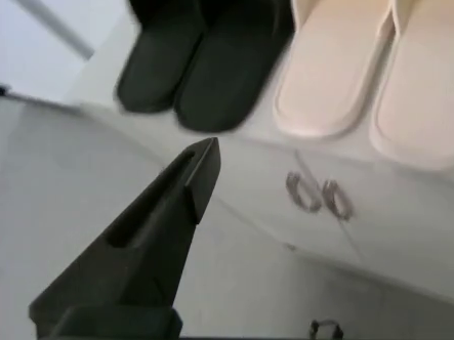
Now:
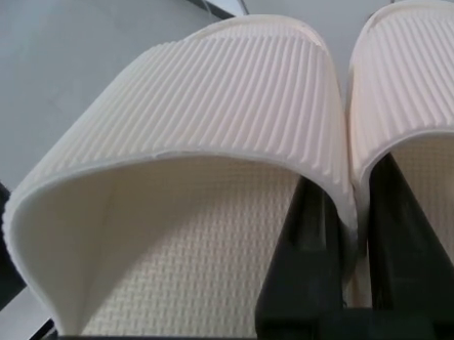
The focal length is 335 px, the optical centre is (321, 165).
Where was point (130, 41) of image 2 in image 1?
[83, 183]
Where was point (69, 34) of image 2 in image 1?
[19, 194]
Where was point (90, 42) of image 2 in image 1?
[43, 196]
